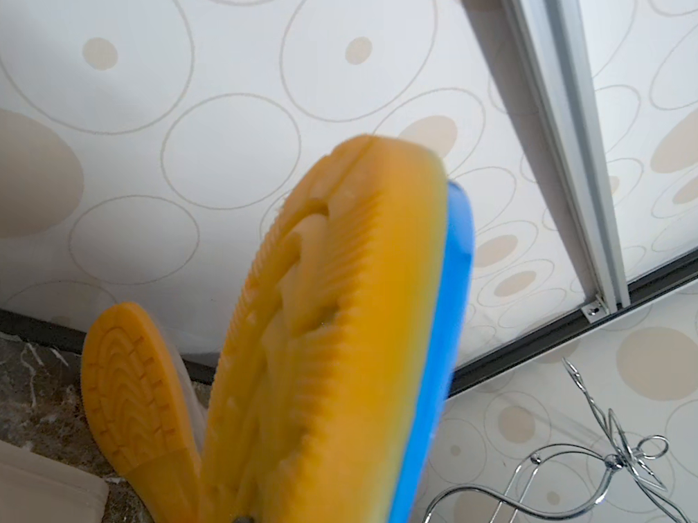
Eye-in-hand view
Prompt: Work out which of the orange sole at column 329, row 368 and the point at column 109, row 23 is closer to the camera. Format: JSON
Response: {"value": "orange sole at column 329, row 368"}

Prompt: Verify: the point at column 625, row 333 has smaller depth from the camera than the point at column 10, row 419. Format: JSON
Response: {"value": false}

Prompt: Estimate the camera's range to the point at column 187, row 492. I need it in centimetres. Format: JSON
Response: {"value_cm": 33.7}

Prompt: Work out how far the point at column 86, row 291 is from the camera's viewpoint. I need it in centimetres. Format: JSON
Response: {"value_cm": 38.6}

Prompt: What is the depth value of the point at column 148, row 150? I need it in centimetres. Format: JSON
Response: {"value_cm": 30.9}

